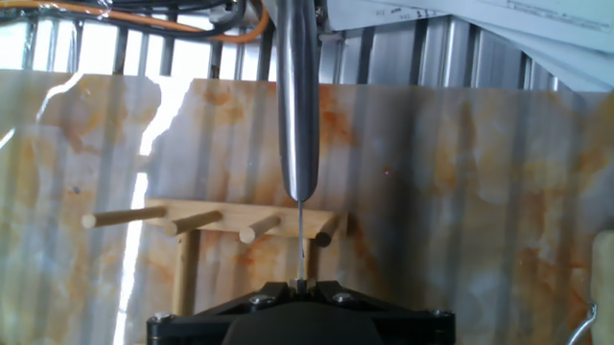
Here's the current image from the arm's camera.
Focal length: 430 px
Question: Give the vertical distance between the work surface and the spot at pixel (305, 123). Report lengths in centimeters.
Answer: roughly 18.3 cm

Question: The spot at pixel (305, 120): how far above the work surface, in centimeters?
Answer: roughly 18.3 cm

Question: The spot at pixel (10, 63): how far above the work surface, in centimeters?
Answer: roughly 0.0 cm

